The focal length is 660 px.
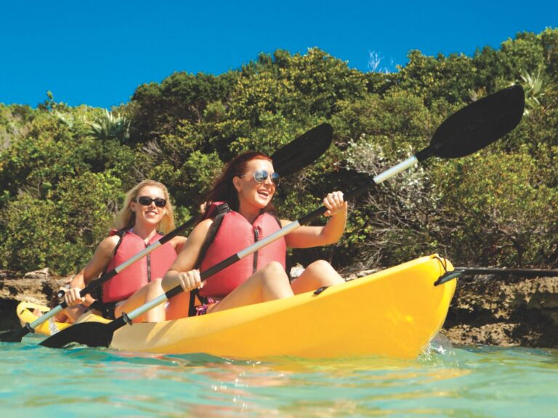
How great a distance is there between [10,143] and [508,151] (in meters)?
17.8

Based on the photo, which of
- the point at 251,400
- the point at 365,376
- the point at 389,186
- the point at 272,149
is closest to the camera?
the point at 251,400

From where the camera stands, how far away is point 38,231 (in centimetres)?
1300

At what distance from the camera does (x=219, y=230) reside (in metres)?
3.93

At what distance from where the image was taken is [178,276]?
3.77 meters

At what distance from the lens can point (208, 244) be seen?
12.9 ft

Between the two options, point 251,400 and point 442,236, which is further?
point 442,236

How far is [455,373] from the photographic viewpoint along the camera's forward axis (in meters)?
2.98

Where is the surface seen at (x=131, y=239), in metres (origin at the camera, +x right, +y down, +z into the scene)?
(-1.17, 0.24, 5.30)

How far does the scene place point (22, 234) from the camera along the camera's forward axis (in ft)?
43.5

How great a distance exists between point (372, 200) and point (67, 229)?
635cm

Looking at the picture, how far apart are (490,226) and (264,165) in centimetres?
544

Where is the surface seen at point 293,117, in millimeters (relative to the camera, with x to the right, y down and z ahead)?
(328, -2102, 15295)

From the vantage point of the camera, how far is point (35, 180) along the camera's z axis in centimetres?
1750

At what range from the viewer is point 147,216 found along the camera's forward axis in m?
5.33

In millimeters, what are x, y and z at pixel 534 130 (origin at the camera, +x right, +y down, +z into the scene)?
(5033, -1554, 12917)

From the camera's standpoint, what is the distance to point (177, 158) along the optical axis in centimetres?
1624

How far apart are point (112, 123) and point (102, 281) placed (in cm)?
1416

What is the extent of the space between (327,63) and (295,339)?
14.7 metres

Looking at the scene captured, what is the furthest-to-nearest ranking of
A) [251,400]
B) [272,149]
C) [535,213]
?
1. [272,149]
2. [535,213]
3. [251,400]

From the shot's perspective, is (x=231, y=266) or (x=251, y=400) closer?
(x=251, y=400)

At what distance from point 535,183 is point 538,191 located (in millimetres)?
1229

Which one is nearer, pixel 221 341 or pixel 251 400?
pixel 251 400
